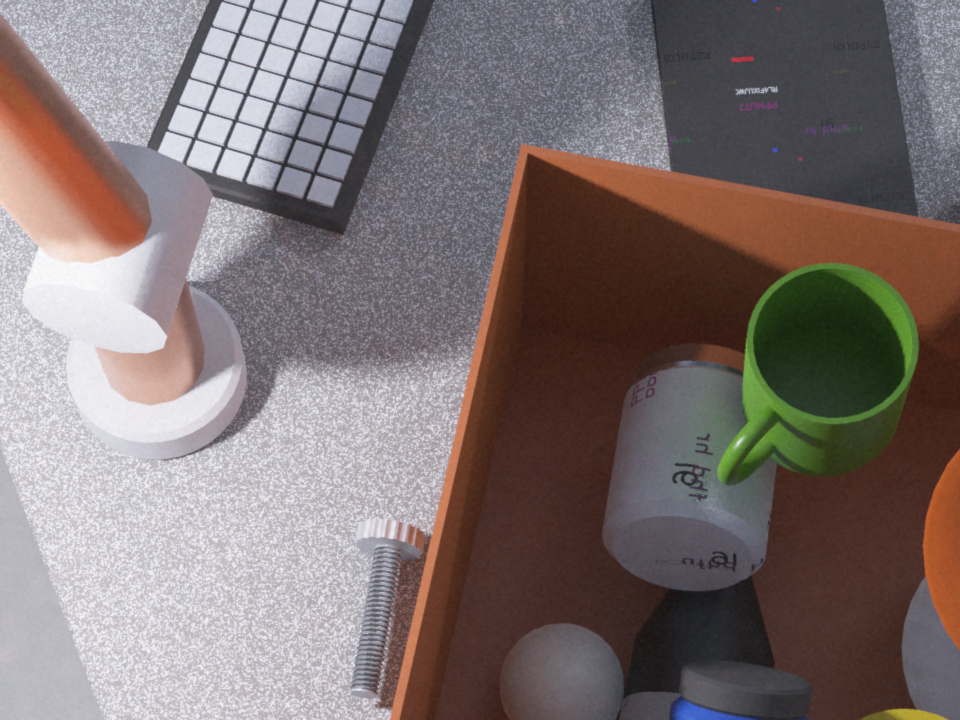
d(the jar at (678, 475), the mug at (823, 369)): 0.10m
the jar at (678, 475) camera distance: 1.22m
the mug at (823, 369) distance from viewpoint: 1.25m
